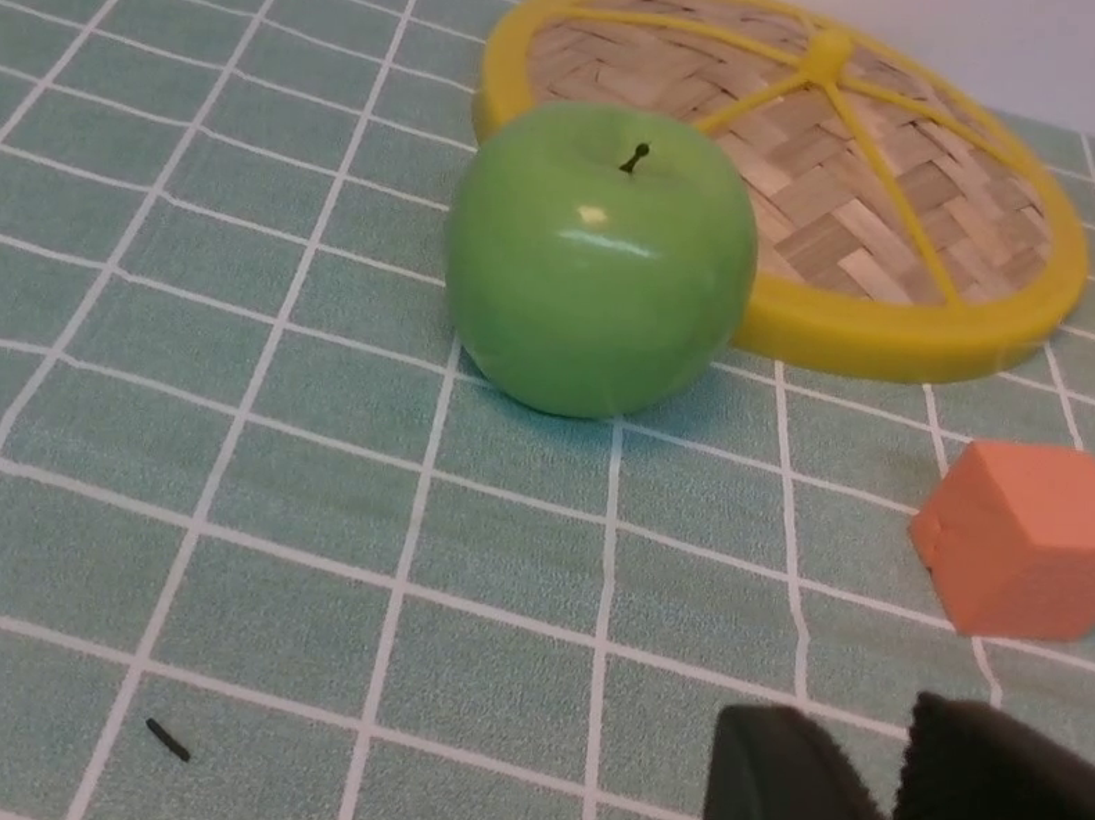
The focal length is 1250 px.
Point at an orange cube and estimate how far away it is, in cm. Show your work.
Pixel: (1031, 538)
Opposite edges: (965, 447), (1084, 634)
Size in pixels = √((1084 − 965)² + (634 − 447)²) = 222 px
True size ≈ 5.6 cm
Distance = focal length × true size ÷ size in pixels = 1250 × 5.6 ÷ 222 = 31.5 cm
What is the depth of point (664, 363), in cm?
30.7
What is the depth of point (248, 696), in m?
0.26
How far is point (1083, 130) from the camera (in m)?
0.53
